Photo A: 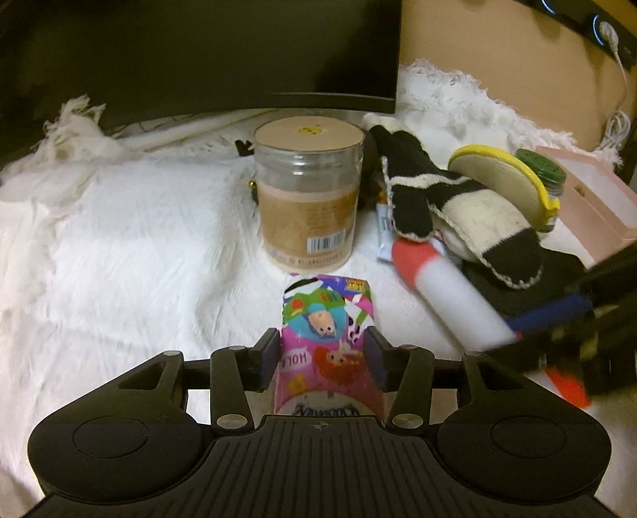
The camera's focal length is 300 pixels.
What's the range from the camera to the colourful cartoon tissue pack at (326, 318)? 15.1 cm.
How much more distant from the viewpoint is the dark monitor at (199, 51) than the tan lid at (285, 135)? 7.0 cm.
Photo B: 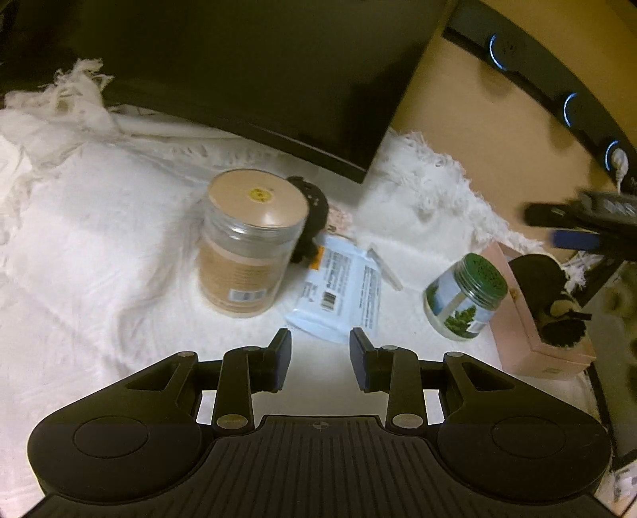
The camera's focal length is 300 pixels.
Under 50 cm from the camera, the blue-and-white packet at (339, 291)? Yes.
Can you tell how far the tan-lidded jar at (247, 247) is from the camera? 19.5 cm.
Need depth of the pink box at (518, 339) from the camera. 31.1 cm.
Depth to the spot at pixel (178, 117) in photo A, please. 31.2 cm.
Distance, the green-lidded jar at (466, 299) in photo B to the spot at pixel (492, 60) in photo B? 32.5 cm.
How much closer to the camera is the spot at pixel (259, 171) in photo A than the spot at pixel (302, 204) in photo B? 3.5 cm.
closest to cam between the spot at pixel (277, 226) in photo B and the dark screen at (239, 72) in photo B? The spot at pixel (277, 226) in photo B.
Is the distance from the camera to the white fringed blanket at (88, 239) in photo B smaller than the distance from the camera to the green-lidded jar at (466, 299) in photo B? Yes.
